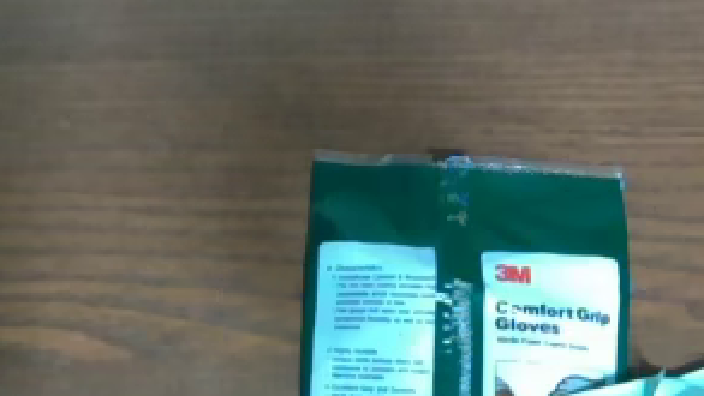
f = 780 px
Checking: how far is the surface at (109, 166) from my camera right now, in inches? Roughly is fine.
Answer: 14 inches
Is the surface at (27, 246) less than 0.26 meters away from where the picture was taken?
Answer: Nope
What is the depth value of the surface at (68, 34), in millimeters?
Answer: 378 millimeters
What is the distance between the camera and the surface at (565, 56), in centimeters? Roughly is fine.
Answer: 38 centimeters
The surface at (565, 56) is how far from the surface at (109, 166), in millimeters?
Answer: 222 millimeters
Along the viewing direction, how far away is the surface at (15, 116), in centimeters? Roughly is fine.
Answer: 36 centimeters
